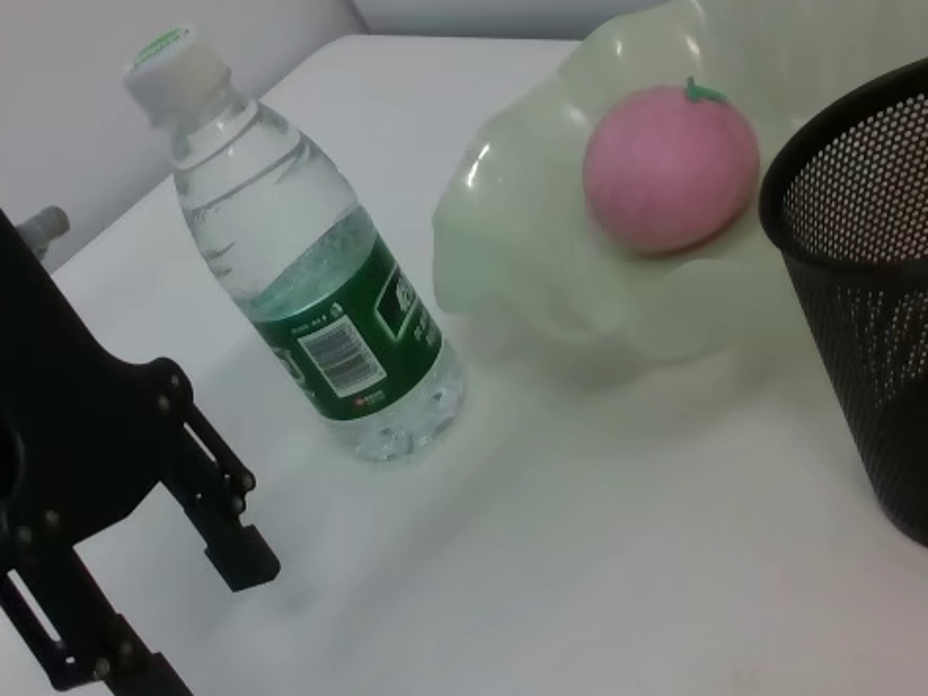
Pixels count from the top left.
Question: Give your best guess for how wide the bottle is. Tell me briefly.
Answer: Measured across, the bottle comes to 0.059 meters.

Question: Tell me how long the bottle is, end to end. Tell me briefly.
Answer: Physically, the bottle is about 0.180 meters in length.

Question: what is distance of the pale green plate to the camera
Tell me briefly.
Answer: The camera is separated from the pale green plate by 0.475 meters.

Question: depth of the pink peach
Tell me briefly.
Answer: Looking through the camera, the pink peach is about 0.438 meters away.

